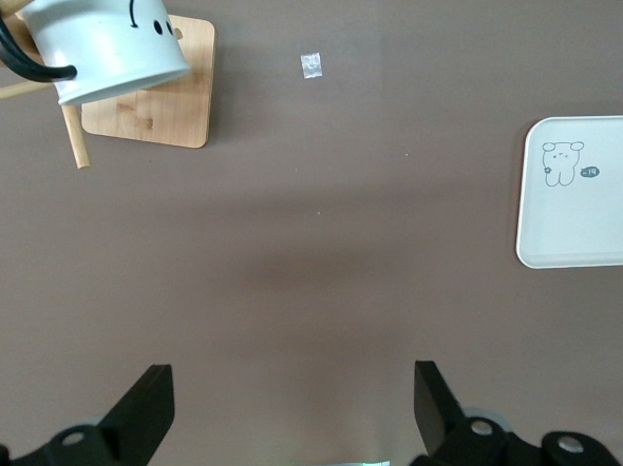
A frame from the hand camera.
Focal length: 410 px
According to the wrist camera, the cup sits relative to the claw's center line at 7 inches up.
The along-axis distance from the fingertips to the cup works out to 4 inches.
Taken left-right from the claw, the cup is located 5 inches to the left.
